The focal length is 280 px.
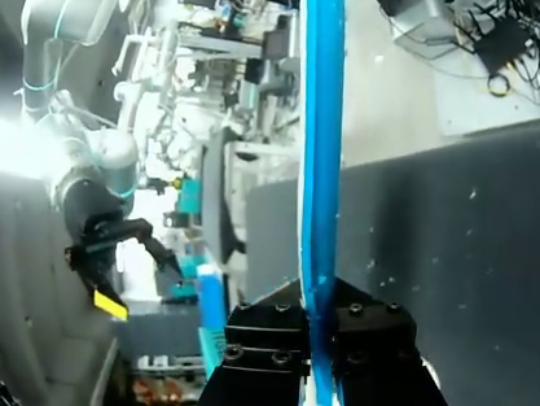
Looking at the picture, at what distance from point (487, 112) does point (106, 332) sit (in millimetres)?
5774

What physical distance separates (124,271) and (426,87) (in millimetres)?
5265

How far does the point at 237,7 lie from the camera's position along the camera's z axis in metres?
1.79

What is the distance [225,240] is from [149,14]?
517.8 centimetres

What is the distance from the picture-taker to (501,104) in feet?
1.91

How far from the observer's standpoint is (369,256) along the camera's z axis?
0.913 ft

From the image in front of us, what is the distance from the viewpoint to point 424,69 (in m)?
0.96

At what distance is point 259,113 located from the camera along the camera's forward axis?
3251 mm

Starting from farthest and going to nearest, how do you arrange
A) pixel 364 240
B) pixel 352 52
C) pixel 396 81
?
pixel 352 52, pixel 396 81, pixel 364 240

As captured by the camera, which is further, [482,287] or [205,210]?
[205,210]

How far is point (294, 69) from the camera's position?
6.155 feet

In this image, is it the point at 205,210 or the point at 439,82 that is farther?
the point at 205,210

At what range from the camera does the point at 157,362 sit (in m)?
3.42

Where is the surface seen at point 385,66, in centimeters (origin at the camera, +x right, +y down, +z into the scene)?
(58.0, -71.0, 120.7)

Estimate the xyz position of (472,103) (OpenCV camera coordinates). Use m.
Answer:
(0.668, -0.333, 0.691)

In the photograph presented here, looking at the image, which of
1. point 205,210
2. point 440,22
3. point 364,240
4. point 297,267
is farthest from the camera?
point 205,210

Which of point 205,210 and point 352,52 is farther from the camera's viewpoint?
point 205,210

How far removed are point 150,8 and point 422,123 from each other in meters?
5.57

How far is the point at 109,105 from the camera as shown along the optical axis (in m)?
4.14

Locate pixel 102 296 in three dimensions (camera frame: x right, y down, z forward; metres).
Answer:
(-0.173, 0.095, 0.229)

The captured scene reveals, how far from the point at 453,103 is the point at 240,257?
1.25 meters

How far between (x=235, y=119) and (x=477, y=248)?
12.631ft

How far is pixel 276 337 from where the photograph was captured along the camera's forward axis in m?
0.07
